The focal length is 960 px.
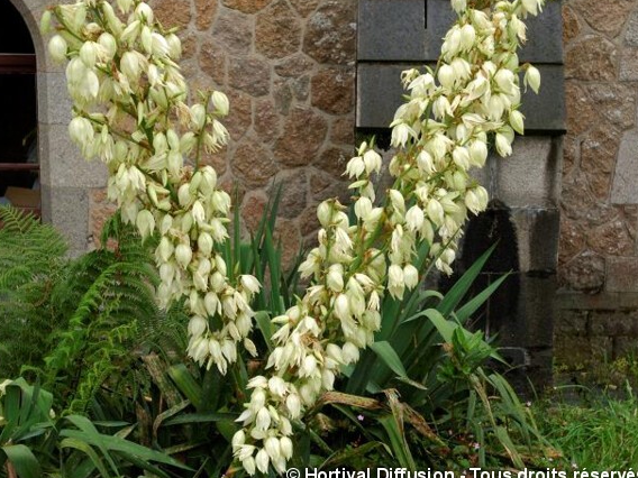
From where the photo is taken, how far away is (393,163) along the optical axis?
2.68m

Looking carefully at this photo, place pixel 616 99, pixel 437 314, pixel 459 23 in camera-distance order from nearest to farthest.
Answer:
pixel 459 23 → pixel 437 314 → pixel 616 99

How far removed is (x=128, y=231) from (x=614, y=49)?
3630 millimetres

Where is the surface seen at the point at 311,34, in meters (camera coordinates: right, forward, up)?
(-0.04, 5.80, 1.23)

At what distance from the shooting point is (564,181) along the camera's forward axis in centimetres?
581

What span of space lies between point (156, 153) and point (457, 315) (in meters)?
1.44

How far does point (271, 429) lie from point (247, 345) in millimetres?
334

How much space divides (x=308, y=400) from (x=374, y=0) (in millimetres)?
2853

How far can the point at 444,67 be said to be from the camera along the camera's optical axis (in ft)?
8.17

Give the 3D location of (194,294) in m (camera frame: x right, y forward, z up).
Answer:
(-0.32, 2.49, -0.14)

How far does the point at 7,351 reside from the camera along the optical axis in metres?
3.20

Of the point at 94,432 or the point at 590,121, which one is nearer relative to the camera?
the point at 94,432

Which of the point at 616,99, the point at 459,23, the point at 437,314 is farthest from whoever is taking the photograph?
the point at 616,99

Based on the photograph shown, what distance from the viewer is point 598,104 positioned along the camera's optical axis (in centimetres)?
575

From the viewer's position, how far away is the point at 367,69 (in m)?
4.66

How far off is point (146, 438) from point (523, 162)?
2.29 meters

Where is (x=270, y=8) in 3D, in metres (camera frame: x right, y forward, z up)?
(-0.29, 5.78, 1.38)

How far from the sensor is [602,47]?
5.71m

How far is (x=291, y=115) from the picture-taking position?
5.87 meters

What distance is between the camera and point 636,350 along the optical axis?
228 inches

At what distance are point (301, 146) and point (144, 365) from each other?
2.88 metres

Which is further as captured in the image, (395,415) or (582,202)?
(582,202)

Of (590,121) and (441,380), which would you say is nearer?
(441,380)
